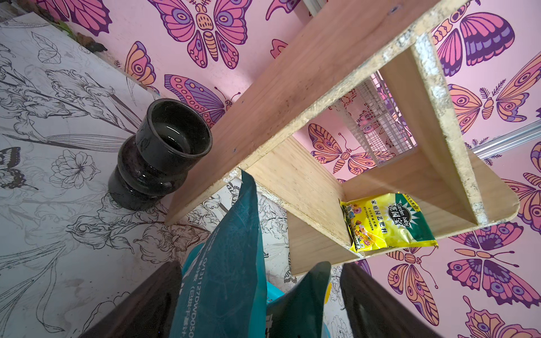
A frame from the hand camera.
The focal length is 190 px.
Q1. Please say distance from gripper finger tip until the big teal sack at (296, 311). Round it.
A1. Something like 3 in.

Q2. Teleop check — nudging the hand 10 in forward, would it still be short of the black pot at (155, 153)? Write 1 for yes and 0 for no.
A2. 0

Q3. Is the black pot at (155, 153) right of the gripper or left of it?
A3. Easy: left.

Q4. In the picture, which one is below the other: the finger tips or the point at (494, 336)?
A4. The point at (494, 336) appears below the finger tips in the picture.

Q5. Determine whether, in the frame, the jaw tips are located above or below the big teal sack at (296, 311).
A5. In the frame, the jaw tips are above the big teal sack at (296, 311).

